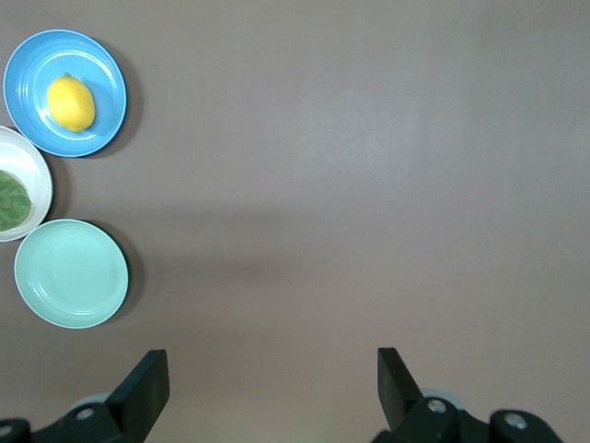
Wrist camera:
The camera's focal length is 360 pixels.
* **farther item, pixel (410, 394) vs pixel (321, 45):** pixel (321, 45)
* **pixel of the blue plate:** (103, 120)
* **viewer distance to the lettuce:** 599 mm
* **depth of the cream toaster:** not in this picture
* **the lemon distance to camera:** 537 mm
